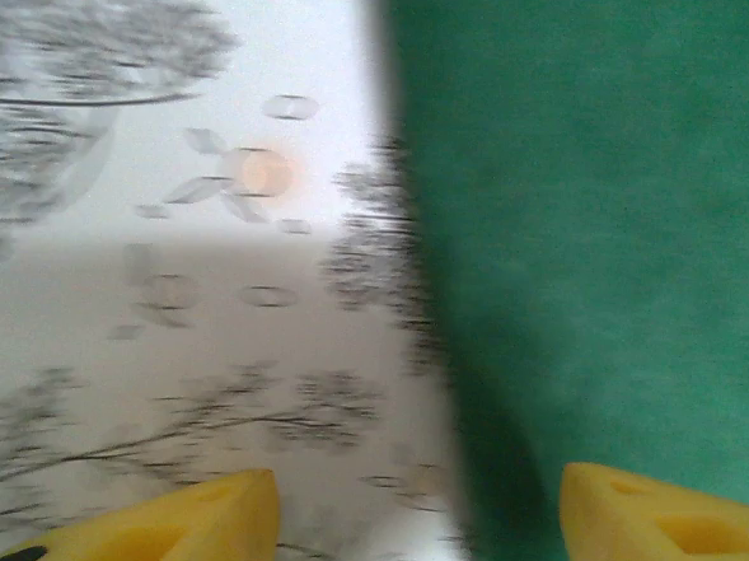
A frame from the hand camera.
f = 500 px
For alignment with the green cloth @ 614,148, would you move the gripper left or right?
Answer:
To line up with the green cloth @ 614,148, the gripper must shift right.
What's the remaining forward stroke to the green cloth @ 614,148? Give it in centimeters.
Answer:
Ignoring sideways offset, the green cloth @ 614,148 is ahead of the fingertips along the gripper's axis by 4.4 centimeters.
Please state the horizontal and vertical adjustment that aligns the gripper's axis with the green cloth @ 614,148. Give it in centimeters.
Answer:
The sideways and vertical offset from the gripper's axis to the green cloth @ 614,148 is 4.3 centimeters to the right and 5.5 centimeters up.
